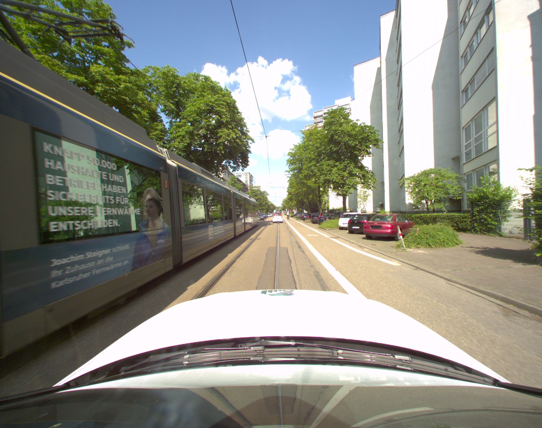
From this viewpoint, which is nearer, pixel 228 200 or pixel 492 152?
pixel 228 200

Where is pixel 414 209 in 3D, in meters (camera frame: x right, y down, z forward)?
(13.41, -0.30, 19.42)

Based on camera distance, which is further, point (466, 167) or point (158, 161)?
point (466, 167)

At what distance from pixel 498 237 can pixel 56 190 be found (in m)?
15.7

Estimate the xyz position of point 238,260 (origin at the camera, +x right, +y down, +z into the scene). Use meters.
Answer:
(-1.21, 1.57, 6.69)

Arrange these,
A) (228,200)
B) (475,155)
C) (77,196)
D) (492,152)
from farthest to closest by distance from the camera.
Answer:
(475,155)
(492,152)
(228,200)
(77,196)

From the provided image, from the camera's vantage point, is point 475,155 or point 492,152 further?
point 475,155

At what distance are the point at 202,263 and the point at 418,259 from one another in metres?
6.69

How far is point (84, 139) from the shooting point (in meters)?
2.76

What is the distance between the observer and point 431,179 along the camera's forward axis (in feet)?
51.3

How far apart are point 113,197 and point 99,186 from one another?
312 millimetres

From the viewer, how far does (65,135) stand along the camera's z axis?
2510 mm

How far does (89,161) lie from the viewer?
2.82 metres

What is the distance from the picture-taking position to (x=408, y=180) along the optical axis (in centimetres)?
1675

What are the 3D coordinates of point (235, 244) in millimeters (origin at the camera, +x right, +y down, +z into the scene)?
(-1956, 1570, 10228)

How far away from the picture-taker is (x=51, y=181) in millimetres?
2312

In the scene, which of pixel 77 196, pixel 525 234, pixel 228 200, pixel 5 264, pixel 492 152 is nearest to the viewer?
pixel 5 264

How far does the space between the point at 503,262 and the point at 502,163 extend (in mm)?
10052

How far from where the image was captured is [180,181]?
18.1 ft

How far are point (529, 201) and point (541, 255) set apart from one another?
4.60 ft

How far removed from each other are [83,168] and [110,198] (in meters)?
0.55

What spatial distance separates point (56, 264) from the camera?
90.9 inches

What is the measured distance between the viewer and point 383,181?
30458 millimetres
